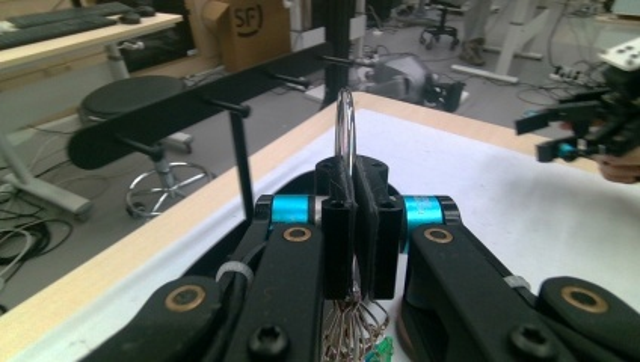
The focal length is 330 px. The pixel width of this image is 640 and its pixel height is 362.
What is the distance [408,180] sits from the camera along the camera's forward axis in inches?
17.90

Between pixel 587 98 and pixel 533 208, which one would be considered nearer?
pixel 587 98

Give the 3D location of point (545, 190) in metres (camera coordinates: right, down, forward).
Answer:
(0.301, 0.013, 0.434)

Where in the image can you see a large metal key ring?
(344, 119)

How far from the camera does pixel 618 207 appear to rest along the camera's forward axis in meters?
0.41

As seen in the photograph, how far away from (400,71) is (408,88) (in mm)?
108

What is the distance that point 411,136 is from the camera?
54.9cm

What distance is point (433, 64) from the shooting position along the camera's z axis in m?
2.71

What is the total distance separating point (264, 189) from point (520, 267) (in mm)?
311

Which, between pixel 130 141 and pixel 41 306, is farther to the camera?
pixel 41 306

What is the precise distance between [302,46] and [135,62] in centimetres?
120.6

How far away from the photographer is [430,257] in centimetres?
6.6

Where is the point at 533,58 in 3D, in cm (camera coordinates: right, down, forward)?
(181.1, -104.6, 275.8)

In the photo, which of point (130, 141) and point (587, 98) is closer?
point (130, 141)

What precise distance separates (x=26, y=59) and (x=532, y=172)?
130.8cm

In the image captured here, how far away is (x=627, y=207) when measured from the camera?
1.330ft

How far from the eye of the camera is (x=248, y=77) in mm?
256

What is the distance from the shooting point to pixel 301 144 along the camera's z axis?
559 millimetres
